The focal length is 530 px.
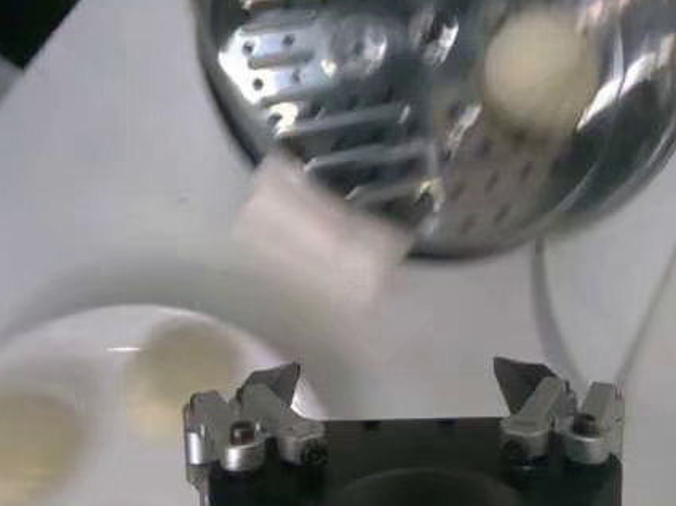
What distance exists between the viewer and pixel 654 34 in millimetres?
313

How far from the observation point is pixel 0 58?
0.934 m

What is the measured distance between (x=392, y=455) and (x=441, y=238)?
21.1 cm

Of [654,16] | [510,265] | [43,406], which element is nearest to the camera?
[654,16]

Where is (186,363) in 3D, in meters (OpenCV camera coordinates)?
(-0.122, 0.090, 0.439)

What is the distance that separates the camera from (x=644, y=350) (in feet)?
1.699

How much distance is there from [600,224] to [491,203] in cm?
24.6

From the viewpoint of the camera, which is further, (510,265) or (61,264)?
(510,265)

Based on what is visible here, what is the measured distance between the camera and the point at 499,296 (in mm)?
501

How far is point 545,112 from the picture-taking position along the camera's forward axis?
0.326 m

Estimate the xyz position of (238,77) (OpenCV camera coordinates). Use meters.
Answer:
(-0.060, -0.107, 0.330)

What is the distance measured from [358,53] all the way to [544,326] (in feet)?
1.059

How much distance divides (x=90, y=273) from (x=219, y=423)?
33.4 centimetres

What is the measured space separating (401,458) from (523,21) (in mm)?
298

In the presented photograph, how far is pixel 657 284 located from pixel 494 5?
1.181 feet

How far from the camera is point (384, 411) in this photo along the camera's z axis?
474mm

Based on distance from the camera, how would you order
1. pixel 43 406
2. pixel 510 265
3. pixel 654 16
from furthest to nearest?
1. pixel 510 265
2. pixel 43 406
3. pixel 654 16

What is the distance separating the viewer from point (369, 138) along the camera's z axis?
13.36 inches

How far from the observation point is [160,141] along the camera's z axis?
18.41 inches

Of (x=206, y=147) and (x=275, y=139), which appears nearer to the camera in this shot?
(x=275, y=139)

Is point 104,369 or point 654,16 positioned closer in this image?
point 654,16

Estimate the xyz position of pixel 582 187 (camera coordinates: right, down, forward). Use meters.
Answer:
(0.165, -0.044, 0.342)

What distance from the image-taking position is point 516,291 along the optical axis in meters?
0.504
